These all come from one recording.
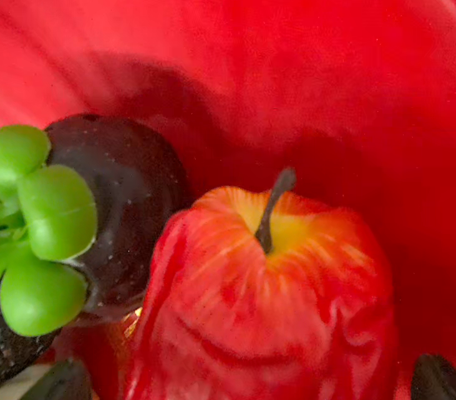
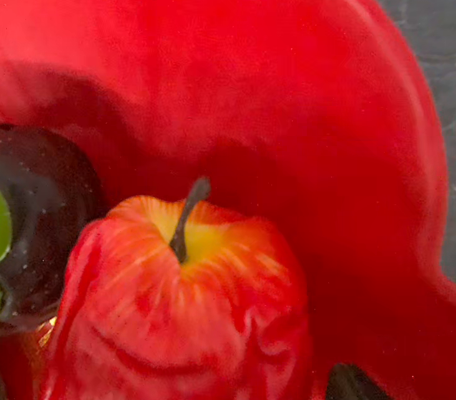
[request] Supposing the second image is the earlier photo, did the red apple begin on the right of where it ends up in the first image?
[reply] No
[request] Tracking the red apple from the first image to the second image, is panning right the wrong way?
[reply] Yes
